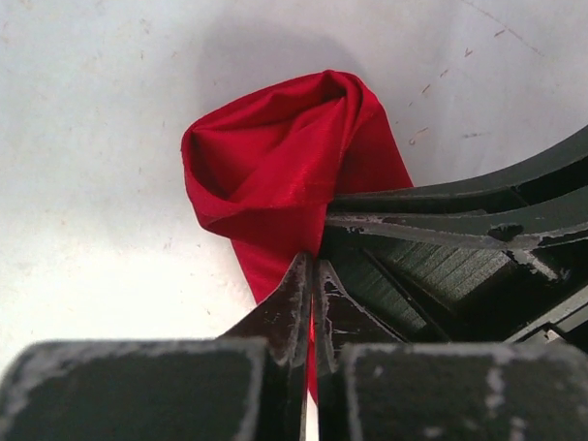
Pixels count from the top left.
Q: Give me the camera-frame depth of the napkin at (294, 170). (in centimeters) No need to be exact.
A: 14 cm
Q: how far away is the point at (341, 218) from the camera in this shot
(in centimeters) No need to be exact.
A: 14 cm
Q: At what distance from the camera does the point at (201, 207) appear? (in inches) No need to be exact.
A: 5 in
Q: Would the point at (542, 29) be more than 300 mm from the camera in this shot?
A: nope
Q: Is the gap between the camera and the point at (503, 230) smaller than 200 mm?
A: yep
